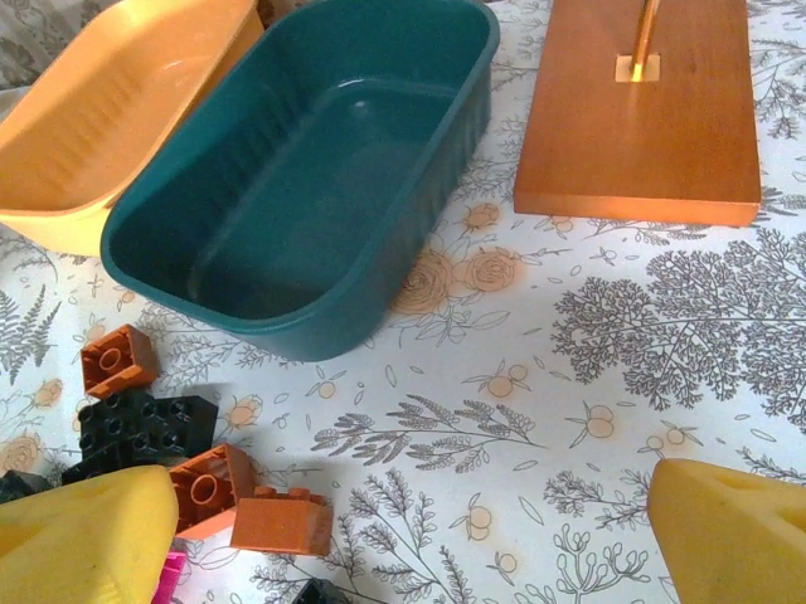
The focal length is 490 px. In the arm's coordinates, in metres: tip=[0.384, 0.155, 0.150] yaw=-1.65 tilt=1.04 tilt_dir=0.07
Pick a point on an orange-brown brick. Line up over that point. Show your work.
Orange-brown brick: pixel (283, 517)
Going straight down, the gripper lands at: (490, 559)
Gap right in the image ≈ -0.077 m
Gap up in the image ≈ 0.015 m
Image right, in the arm's axes = (cos(yaw), sin(yaw)) = (cos(-1.65), sin(-1.65)) = (-0.079, -0.997)
Image up, in the arm's axes = (-sin(yaw), cos(yaw)) = (0.997, -0.079)
Move = gap right * image right + gap up * image up = -0.077 * (-0.079, -0.997) + 0.015 * (0.997, -0.079) = (0.021, 0.076) m
New position = tip + move = (0.384, 0.155) + (0.021, 0.076) = (0.405, 0.231) m
Length of the move = sqrt(0.021^2 + 0.076^2) = 0.079 m
Lined up before the move (within 0.02 m)? 0.079 >= 0.02, so no
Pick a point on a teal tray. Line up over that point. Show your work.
Teal tray: pixel (315, 189)
Going straight down, the gripper lands at: (490, 559)
Gap right in the image ≈ -0.092 m
Gap up in the image ≈ 0.225 m
Image right, in the arm's axes = (cos(yaw), sin(yaw)) = (cos(-1.65), sin(-1.65)) = (-0.079, -0.997)
Image up, in the arm's axes = (-sin(yaw), cos(yaw)) = (0.997, -0.079)
Move = gap right * image right + gap up * image up = -0.092 * (-0.079, -0.997) + 0.225 * (0.997, -0.079) = (0.232, 0.074) m
New position = tip + move = (0.384, 0.155) + (0.232, 0.074) = (0.616, 0.229) m
Length of the move = sqrt(0.232^2 + 0.074^2) = 0.244 m
Lined up before the move (within 0.02 m)? 0.244 >= 0.02, so no
